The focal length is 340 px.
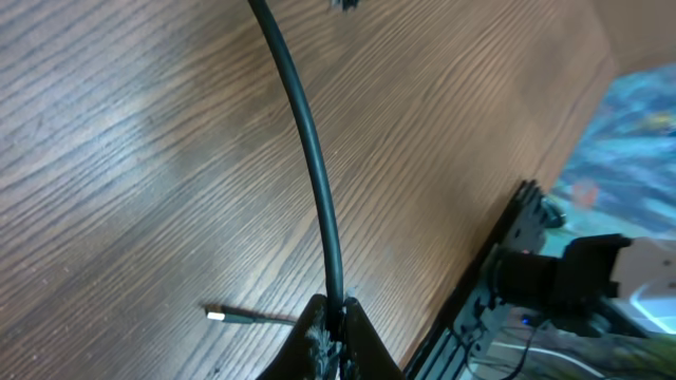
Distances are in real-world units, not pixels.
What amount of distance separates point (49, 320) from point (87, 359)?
3.7 centimetres

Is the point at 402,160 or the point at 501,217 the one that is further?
the point at 501,217

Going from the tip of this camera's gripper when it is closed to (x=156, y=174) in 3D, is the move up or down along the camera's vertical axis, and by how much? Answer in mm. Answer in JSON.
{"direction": "up", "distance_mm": 46}

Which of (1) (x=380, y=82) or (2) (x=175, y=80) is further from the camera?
(1) (x=380, y=82)

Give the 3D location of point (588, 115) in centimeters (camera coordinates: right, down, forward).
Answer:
(44.4, -13.4, 60.4)

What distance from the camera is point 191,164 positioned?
0.271 m

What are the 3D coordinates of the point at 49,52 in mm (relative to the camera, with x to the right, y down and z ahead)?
(-195, -93, 229)

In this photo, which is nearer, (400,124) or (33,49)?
(33,49)

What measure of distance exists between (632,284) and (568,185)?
2.668 ft

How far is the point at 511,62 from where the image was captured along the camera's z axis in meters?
0.492

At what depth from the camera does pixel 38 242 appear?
0.222 m

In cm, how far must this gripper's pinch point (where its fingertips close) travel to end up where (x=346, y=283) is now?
25.2

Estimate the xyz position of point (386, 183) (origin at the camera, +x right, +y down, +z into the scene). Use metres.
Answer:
(0.050, -0.008, 0.369)

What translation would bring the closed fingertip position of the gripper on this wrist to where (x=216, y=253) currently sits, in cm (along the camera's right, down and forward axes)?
(-9.9, 1.8, 18.3)

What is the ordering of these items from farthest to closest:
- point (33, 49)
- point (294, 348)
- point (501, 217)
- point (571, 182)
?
point (571, 182) → point (501, 217) → point (33, 49) → point (294, 348)

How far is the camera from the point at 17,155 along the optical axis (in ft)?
0.718

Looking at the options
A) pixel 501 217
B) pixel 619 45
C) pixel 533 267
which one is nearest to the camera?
pixel 533 267

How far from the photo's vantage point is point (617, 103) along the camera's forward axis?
734mm

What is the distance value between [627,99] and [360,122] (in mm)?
699

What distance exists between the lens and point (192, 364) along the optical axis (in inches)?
10.49

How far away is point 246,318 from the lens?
28.9 cm

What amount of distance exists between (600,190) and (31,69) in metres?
1.114

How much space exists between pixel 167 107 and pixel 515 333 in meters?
0.437

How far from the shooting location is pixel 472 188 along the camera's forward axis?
0.440m

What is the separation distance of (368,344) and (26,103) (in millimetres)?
276

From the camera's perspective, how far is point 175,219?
0.264 m

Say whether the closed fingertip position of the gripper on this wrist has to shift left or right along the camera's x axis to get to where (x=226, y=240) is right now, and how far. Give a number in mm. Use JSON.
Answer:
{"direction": "left", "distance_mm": 92}
